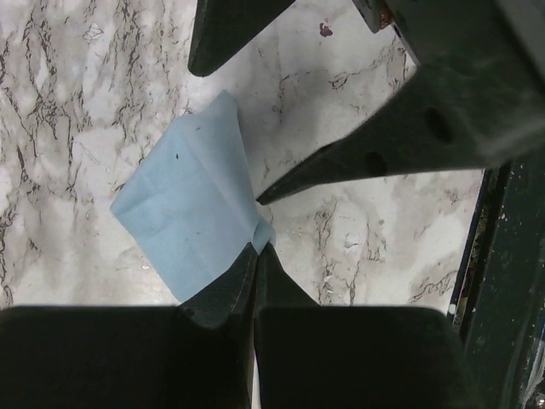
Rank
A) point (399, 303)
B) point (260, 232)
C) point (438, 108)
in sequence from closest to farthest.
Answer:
1. point (438, 108)
2. point (260, 232)
3. point (399, 303)

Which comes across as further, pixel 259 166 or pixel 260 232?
pixel 259 166

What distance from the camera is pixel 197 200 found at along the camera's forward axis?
192 millimetres

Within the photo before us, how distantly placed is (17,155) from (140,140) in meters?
0.071

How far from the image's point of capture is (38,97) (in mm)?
193

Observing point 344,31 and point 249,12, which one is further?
point 344,31

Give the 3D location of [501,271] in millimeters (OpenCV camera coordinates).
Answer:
(175, 48, 255)

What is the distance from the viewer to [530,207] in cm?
25.2

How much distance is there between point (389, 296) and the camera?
0.790 ft

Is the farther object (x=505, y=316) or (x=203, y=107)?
(x=505, y=316)

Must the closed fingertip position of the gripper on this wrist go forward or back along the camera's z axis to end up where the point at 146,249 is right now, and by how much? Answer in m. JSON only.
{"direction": "forward", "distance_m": 0.057}

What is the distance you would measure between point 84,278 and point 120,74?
12.7 centimetres

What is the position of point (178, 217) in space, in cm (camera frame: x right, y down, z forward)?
(-5.8, 0.5, 20.0)

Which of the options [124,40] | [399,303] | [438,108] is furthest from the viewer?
[399,303]

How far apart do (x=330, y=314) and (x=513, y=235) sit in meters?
0.283

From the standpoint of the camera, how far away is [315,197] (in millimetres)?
225

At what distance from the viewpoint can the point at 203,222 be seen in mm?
195

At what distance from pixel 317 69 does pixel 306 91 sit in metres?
0.016

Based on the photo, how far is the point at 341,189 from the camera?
0.227 m

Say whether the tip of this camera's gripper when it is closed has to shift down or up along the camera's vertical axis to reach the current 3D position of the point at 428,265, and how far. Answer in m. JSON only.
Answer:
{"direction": "down", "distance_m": 0.023}

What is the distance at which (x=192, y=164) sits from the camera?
0.186m

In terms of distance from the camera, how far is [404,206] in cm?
23.6

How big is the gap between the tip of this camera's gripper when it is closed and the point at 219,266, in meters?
0.065

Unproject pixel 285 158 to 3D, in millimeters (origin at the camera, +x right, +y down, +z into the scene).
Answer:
(7, -33, 219)

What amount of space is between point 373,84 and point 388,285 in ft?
0.462

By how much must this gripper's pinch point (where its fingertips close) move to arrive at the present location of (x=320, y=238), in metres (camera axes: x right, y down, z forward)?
(0.038, 0.001, 0.079)

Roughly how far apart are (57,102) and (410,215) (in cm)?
23.8
